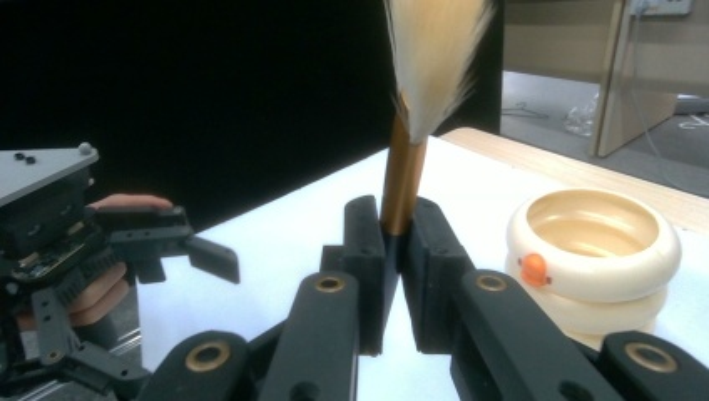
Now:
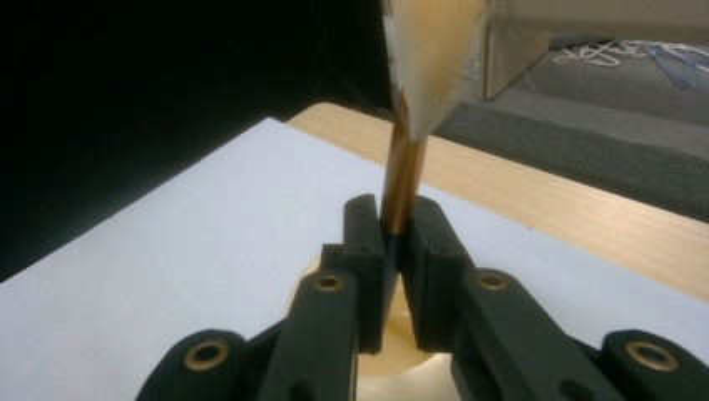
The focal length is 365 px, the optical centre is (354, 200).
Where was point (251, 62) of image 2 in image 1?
[381, 97]
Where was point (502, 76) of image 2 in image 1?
[618, 135]
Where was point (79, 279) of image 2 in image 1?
[286, 225]
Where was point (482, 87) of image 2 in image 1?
[594, 145]
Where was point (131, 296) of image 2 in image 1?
[329, 239]
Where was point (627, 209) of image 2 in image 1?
out of view
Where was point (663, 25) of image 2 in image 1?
out of view
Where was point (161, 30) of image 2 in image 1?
[320, 63]
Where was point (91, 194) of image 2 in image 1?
[242, 186]
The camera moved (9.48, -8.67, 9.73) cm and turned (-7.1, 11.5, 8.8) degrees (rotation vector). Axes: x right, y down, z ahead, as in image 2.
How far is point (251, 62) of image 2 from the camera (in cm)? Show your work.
Match in image 1: (381, 97)
Lens distortion: small
Without the rotation = (381, 97) rotated by (7.1, -11.5, -8.8) degrees = (287, 48)
Disparity in x = 287 - 251 = 36 px
Pixels from centre = 287 - 354 = -67 px
Depth = (focal length × move right - pixels from centre × move ahead) / disparity = (365 × 9.48 - (-67) × 9.73) / 36 = (3460.2 - (-651.91)) / 36 = 4112.11 / 36 = 114.2 cm
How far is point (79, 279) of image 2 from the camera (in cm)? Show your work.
Match in image 1: (286, 225)
Lens distortion: small
Without the rotation = (286, 225) rotated by (7.1, -11.5, -8.8) degrees = (208, 196)
Disparity in x = 208 - 79 = 129 px
Pixels from centre = 208 - 354 = -146 px
Depth = (focal length × move right - pixels from centre × move ahead) / disparity = (365 × 9.48 - (-146) × 9.73) / 129 = (3460.2 - (-1420.58)) / 129 = 4880.78 / 129 = 37.8 cm
